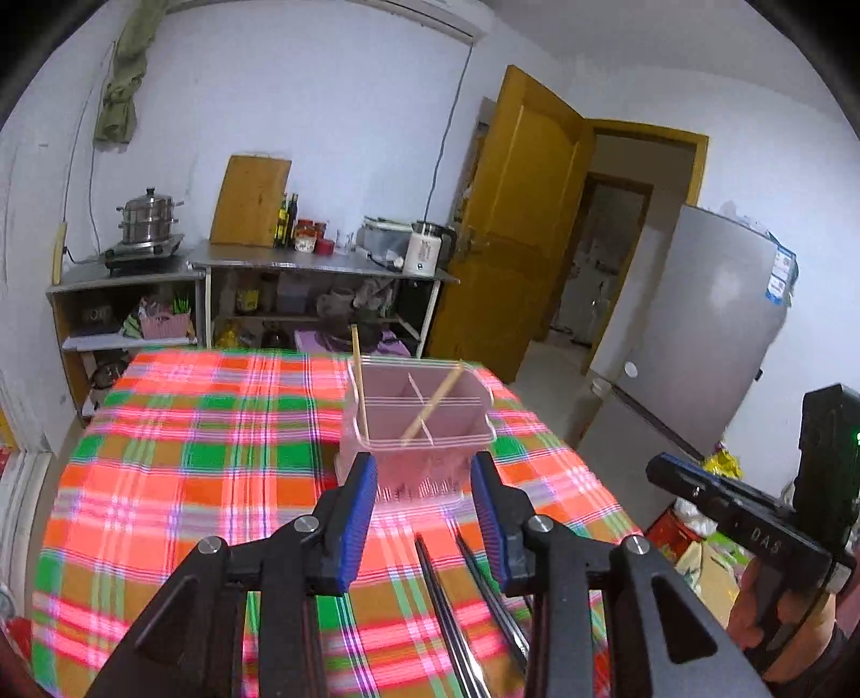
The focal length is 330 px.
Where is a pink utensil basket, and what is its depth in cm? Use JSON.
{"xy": [428, 466], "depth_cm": 32.1}
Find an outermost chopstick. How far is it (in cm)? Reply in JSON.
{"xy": [452, 635], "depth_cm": 22.7}
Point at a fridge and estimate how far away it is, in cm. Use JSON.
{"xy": [697, 398], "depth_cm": 83.3}
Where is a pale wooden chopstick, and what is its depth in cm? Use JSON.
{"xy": [428, 411], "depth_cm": 33.6}
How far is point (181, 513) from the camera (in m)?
0.247
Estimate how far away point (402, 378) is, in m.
0.365
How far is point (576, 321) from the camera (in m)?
3.801
